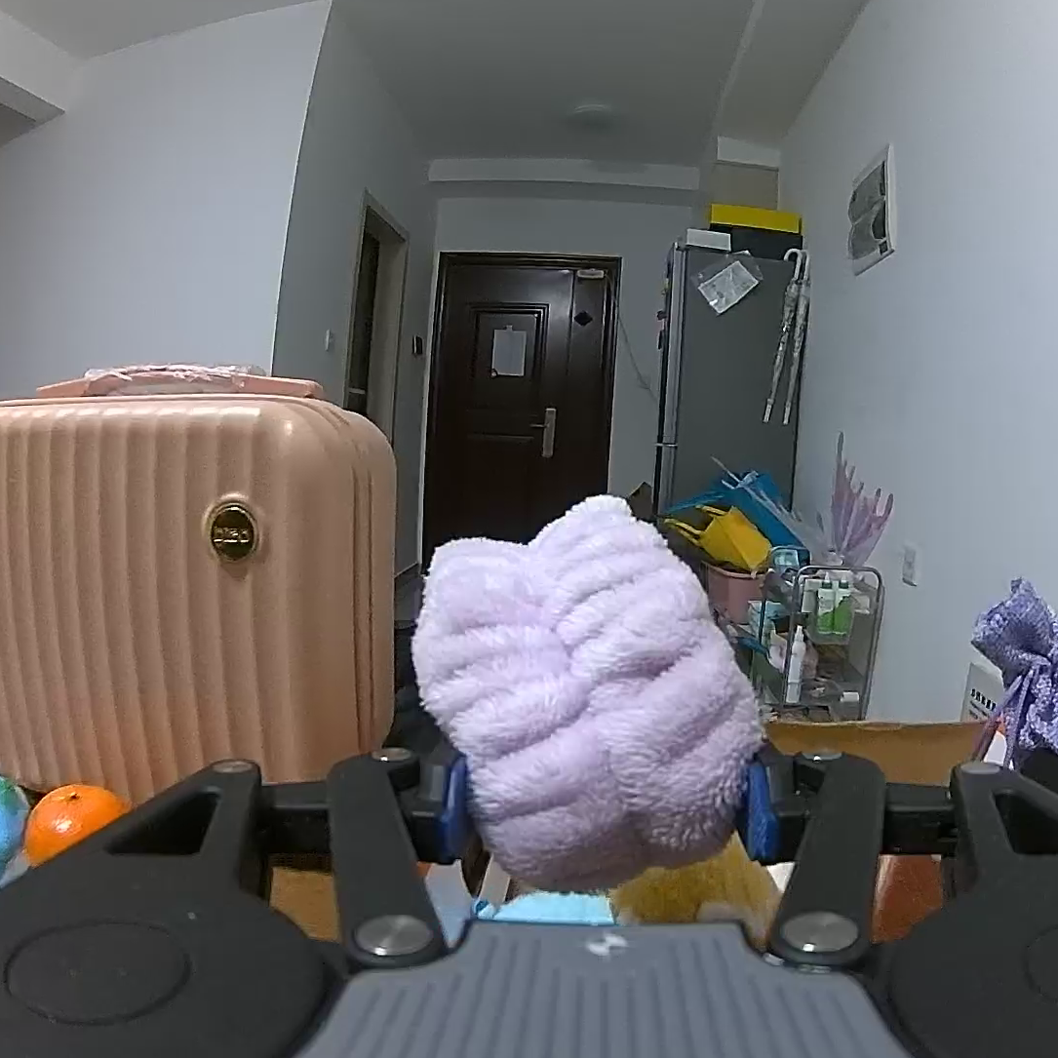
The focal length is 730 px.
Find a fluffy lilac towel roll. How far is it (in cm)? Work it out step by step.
Pixel: (585, 684)
Edge pixels: (459, 753), (724, 636)
Size in the image = √((724 - 459)² + (753 - 636)²) = 290 px
Real size ≈ 4.9 cm
Depth = focal length × real size / size in the image = 730 × 4.9 / 290 = 12.3 cm
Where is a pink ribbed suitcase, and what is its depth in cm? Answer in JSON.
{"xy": [146, 615], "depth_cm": 30.0}
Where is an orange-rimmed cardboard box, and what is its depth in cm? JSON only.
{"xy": [878, 737], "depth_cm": 41.3}
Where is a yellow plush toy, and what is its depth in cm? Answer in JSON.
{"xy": [692, 888], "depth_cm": 21.5}
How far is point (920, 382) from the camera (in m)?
1.696
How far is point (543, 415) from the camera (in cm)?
456.3
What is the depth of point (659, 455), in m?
2.922
